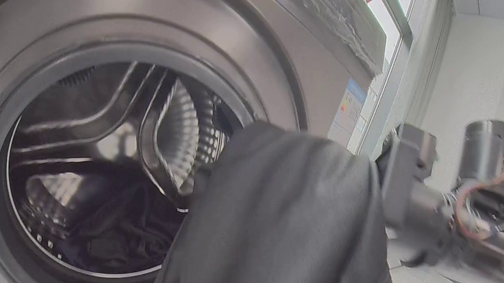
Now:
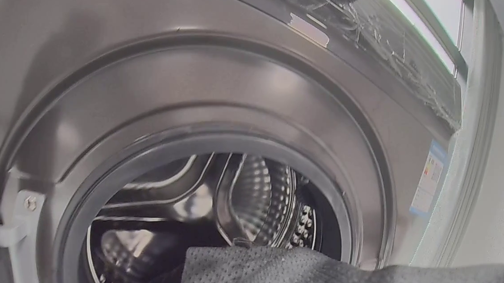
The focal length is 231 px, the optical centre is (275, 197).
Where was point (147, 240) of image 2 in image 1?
[74, 188]
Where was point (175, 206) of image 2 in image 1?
[99, 144]
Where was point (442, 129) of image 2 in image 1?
[361, 70]
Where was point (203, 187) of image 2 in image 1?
[127, 125]
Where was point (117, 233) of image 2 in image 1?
[42, 179]
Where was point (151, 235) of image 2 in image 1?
[77, 181]
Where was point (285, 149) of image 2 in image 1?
[198, 65]
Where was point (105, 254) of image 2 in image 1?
[31, 204]
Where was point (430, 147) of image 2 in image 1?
[348, 85]
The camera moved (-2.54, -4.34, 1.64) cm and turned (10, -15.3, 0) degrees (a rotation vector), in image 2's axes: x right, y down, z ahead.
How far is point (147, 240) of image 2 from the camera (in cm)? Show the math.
Match in image 1: (74, 188)
Lens distortion: too large to triangulate
Depth: about 44.6 cm
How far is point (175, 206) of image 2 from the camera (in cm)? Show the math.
Match in image 1: (99, 144)
Lens distortion: too large to triangulate
Depth: about 44.1 cm
